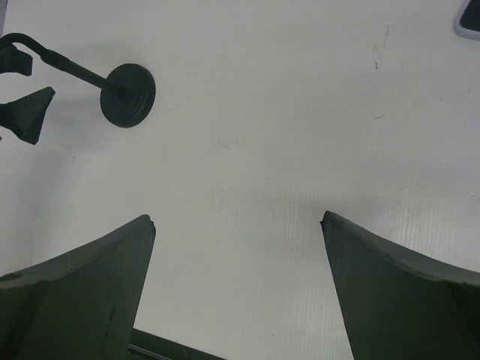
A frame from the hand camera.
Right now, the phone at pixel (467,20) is 37 centimeters from the gripper tips.
